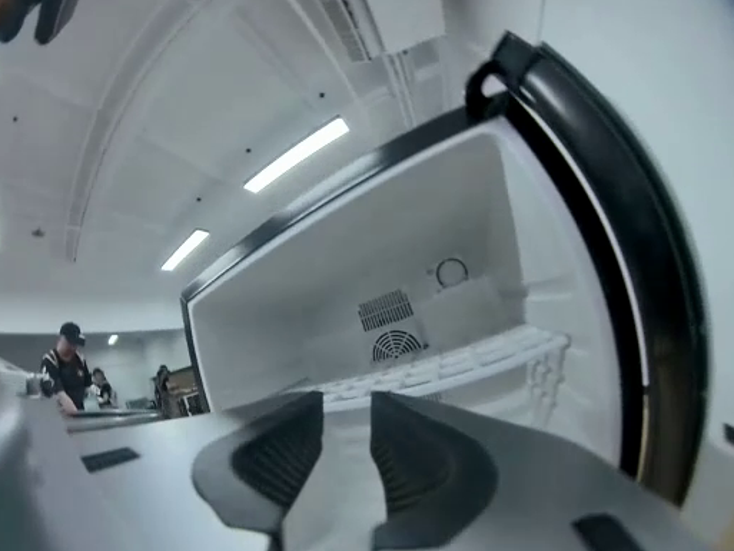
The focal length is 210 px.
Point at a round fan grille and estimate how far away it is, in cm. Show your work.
Location: (397, 342)
Edges: (372, 352), (413, 336)
Apparent size = √((413 - 372)² + (352 - 336)²) = 44 px
Actual size ≈ 7.1 cm
Distance = focal length · actual size / apparent size = 210 · 7.1 / 44 = 33.9 cm
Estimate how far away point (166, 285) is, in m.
3.674
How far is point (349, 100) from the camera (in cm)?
194.7
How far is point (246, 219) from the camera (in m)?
3.191
